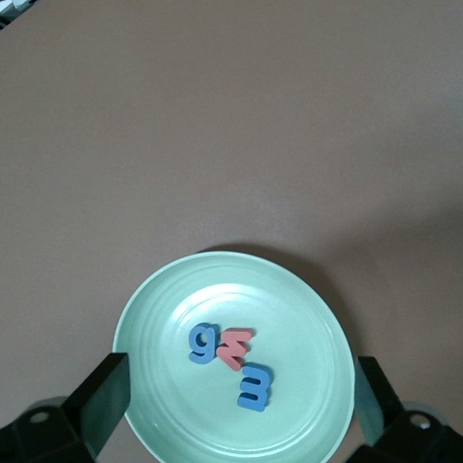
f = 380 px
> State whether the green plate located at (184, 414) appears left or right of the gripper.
left
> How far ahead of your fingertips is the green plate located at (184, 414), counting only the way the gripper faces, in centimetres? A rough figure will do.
16 centimetres
